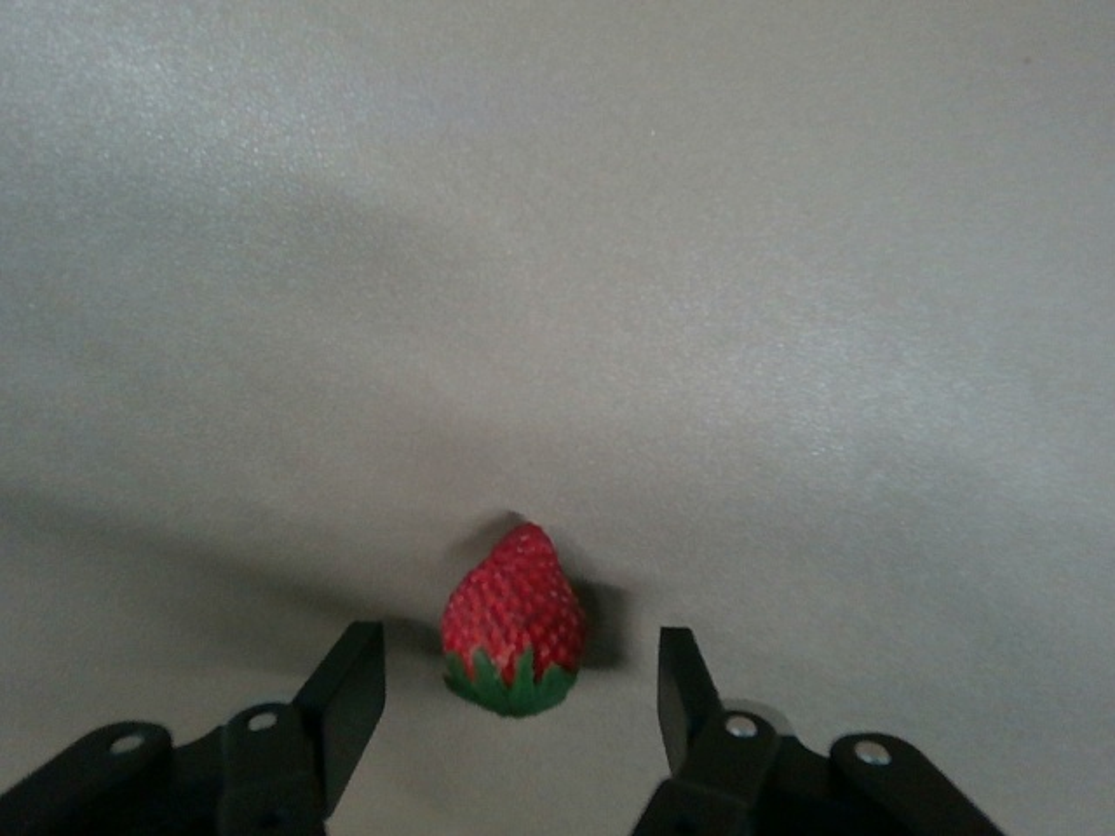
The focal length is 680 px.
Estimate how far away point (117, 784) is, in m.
0.095
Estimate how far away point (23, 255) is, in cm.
13.6
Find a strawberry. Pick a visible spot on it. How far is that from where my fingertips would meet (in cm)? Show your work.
Where the fingertips would meet: pixel (520, 680), depth: about 16.4 cm
Strawberry: pixel (513, 622), depth: about 13.9 cm
Ahead = object depth - fingertip depth = 13.9 - 16.4 = -2.5 cm
Right of the fingertips: about 0.0 cm
Down from the fingertips: about -2.2 cm
Straight-line distance = sqrt(ahead^2 + right^2 + down^2) = sqrt((-2.5)^2 + 0.0^2 + (-2.2)^2) = 3.3 cm
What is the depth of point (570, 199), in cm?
14.4
